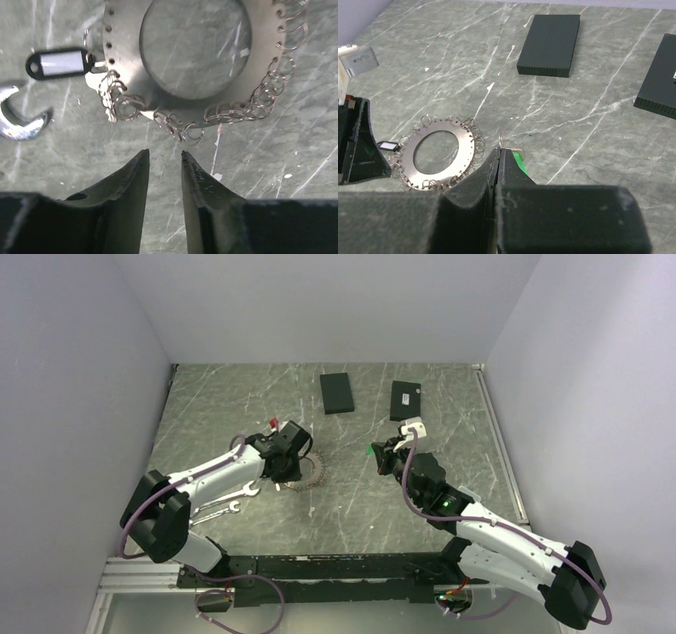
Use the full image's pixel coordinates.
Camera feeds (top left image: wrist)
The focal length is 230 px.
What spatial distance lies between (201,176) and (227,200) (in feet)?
0.092

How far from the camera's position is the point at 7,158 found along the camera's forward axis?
213 mm

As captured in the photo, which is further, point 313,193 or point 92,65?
point 313,193

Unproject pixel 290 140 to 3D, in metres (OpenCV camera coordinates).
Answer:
(0.119, 0.013, 0.220)

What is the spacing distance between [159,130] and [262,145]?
0.338 ft

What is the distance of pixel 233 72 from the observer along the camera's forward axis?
0.189m

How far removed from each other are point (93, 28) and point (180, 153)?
0.129 metres

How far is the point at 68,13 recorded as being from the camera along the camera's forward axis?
16.5 centimetres

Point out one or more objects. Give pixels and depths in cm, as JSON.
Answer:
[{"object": "black tag", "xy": [59, 62], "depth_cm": 17.6}, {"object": "worktop", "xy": [321, 158], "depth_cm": 23.3}]

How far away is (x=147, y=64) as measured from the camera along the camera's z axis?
0.599ft

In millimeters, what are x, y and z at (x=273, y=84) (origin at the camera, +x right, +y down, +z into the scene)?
(91, -36, 195)

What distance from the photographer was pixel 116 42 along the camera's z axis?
0.572ft

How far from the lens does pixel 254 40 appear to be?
0.179 meters

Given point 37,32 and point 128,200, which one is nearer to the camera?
point 128,200

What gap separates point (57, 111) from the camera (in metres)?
0.195

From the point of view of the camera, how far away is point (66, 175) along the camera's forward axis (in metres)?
0.224

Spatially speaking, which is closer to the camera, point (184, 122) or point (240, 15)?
point (240, 15)

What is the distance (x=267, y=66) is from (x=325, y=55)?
5.1 cm
